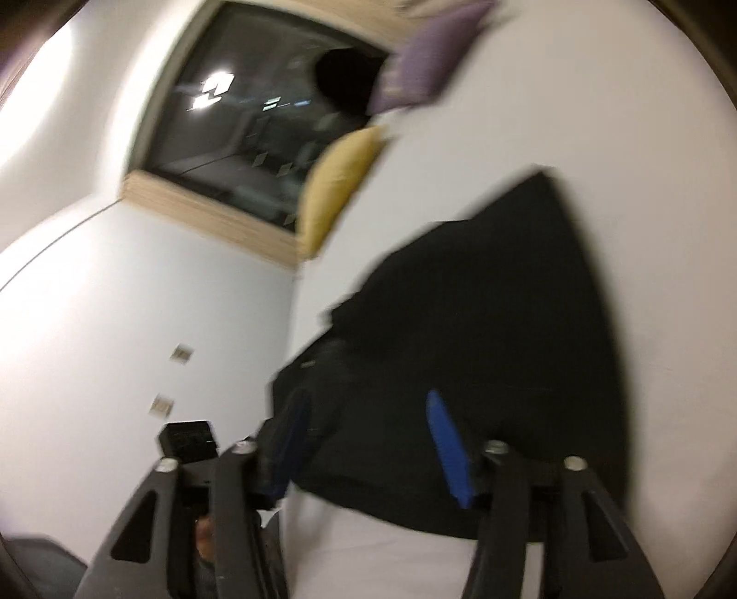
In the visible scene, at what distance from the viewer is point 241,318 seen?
5.351ft

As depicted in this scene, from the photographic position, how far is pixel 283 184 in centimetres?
287.4

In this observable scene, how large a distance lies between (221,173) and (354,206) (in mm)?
2434

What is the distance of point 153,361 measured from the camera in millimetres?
1073

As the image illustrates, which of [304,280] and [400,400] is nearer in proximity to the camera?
[400,400]

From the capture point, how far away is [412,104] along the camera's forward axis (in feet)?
1.78

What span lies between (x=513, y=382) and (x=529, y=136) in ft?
0.80

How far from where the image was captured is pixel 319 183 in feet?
2.36

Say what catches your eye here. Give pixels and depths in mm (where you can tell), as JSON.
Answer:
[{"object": "pants", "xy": [483, 323], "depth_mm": 158}, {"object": "yellow pillow", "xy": [336, 184], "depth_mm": 666}, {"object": "white wall", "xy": [115, 323]}, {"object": "dark window", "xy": [248, 120]}, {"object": "purple pillow", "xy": [428, 60]}]

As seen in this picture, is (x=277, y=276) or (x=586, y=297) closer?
(x=586, y=297)

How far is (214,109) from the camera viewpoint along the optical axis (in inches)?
69.65

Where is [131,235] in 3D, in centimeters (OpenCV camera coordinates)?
(-180.0, -64.4, 152.1)

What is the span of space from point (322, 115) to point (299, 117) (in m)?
0.21

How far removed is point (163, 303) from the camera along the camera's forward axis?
133.8 centimetres

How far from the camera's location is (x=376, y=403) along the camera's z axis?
0.779ft

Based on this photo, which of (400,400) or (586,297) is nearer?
(586,297)

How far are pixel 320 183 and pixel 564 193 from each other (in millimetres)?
685

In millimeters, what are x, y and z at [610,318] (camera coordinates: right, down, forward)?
(127, -1, 109)
